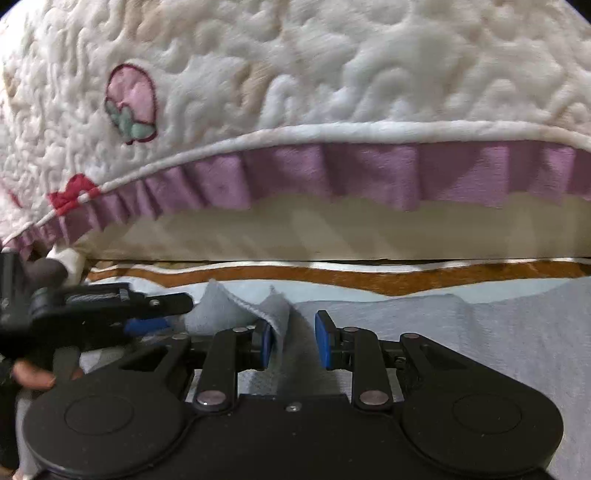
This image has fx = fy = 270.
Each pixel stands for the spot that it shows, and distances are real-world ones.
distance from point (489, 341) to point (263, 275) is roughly 22.6 centimetres
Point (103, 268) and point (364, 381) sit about 52.1 centimetres from each other.
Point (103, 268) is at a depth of 43.3 centimetres.
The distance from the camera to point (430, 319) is 18.9 centimetres.
